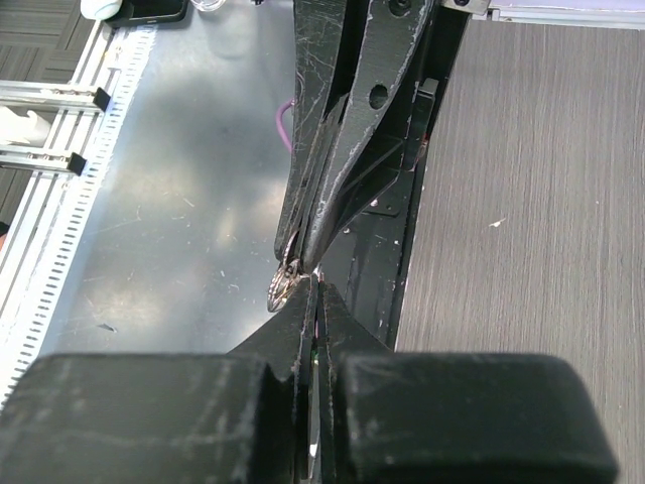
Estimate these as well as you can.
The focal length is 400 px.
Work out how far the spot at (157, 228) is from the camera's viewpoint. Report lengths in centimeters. 56.6cm
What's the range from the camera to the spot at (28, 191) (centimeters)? 62.0cm
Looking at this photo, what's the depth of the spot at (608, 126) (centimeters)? 51.7cm
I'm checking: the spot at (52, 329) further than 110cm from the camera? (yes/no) no
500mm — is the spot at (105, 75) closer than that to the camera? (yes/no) no
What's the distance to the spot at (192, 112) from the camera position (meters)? 0.612m
